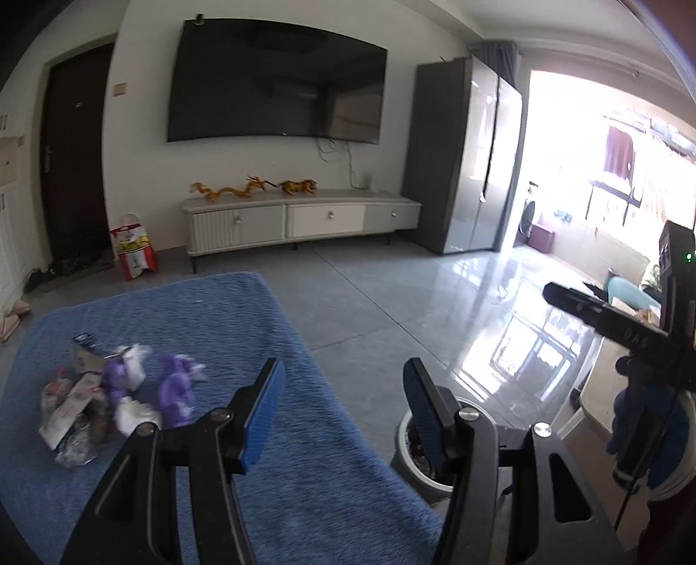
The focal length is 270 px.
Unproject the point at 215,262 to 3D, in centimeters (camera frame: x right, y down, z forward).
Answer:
(-83.5, -19.6, 158.3)

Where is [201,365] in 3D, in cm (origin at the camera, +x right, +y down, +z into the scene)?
(-18.1, 9.2, 29.5)

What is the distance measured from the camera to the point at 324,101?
4.965 feet

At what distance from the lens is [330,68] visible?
1383 millimetres

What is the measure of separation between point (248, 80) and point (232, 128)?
1.132 ft

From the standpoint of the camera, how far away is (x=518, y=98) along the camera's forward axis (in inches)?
64.29

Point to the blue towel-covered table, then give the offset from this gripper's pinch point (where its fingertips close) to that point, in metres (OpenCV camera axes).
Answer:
(196, 330), offset (-0.235, 0.026, 0.245)

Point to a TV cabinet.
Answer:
(300, 217)

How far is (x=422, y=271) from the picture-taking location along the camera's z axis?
1787 millimetres

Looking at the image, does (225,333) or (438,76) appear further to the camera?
(438,76)

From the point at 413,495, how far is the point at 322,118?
1999mm

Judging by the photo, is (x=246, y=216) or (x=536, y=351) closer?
(x=536, y=351)

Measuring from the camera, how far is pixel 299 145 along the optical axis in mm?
1648

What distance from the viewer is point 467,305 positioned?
1.45 m

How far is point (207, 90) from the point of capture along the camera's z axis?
110.3cm

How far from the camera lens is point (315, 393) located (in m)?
0.31

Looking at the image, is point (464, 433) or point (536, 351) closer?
point (464, 433)

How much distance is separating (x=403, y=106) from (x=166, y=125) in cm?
184.8

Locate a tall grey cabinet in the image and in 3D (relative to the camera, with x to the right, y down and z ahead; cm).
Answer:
(461, 161), at (87.1, -97.7, 167.5)

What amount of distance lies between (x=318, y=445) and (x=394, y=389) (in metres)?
0.69
